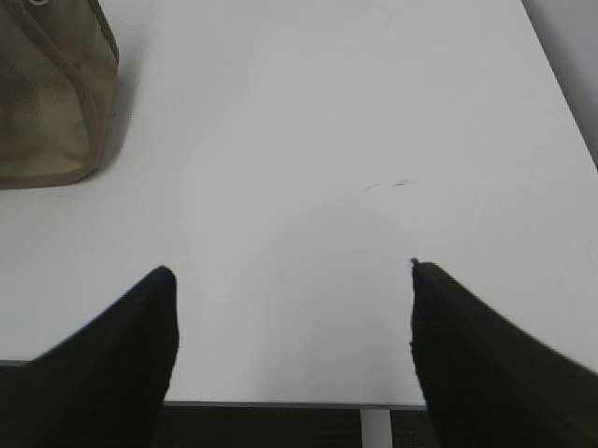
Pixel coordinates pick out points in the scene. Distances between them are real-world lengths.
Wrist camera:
- What's the spatial distance between the spot at x=158, y=218 and the spot at x=568, y=309?
- 32.2 centimeters
- What's the spatial distance between the spot at x=134, y=316 and the spot at x=338, y=280?
- 26.6 centimeters
- What's the spatial distance between the spot at x=22, y=276 and the spot at x=239, y=62?
- 28.6 centimeters
- In terms of distance to the camera, which is greater: the spot at x=78, y=345 or the spot at x=338, y=280?
- the spot at x=338, y=280
- Could you check which is nearer to the camera, the spot at x=134, y=316 or the spot at x=239, y=62?
- the spot at x=134, y=316
- What's the z-distance of the spot at x=568, y=309 from the camera?
- 33.5 centimeters
